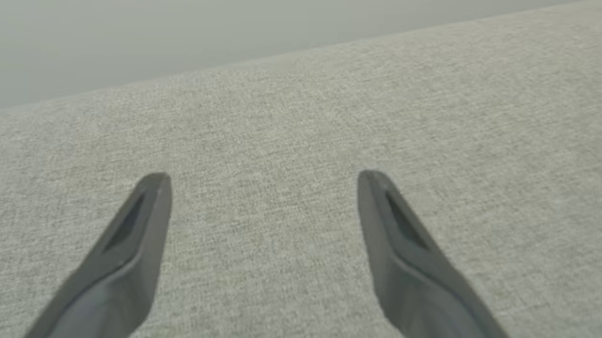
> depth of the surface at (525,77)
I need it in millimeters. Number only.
243
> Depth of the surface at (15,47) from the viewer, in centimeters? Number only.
47.3
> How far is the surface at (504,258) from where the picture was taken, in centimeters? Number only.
15.2
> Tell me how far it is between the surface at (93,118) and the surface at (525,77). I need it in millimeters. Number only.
225
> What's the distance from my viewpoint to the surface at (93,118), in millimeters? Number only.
248
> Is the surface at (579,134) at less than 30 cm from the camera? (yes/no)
yes
